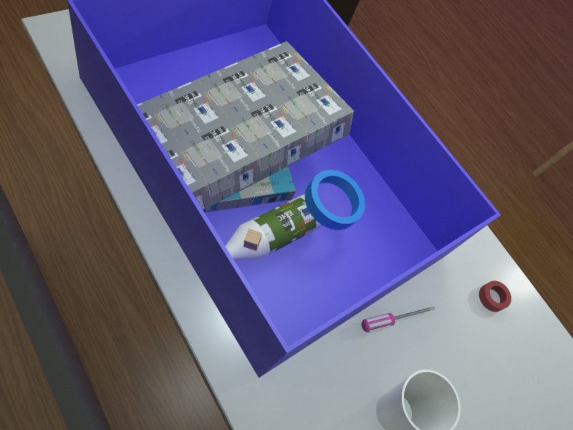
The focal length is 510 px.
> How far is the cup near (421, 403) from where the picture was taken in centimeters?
Looks like 75 cm.
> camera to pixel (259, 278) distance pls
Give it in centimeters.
81 cm.
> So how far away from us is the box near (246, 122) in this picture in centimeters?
Close to 81 cm.
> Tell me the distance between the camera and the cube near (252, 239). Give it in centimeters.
75 cm.
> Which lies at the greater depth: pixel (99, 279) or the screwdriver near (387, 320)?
Pixel (99, 279).
